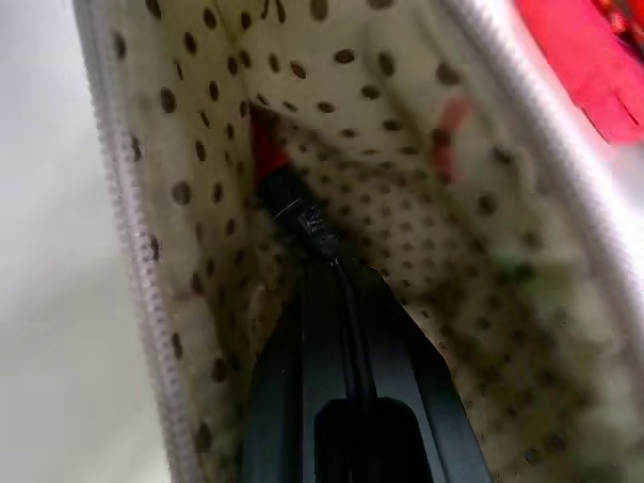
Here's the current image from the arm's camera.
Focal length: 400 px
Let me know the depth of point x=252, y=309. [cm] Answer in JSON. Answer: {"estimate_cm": 9.3}
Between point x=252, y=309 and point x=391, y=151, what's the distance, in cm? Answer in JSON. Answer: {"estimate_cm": 4.8}
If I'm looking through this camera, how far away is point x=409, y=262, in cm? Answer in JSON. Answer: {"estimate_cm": 10.5}
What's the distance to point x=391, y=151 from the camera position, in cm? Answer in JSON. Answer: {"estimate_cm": 8.4}
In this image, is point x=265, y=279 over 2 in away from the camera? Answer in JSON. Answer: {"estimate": true}
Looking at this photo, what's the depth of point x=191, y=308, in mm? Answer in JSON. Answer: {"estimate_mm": 61}
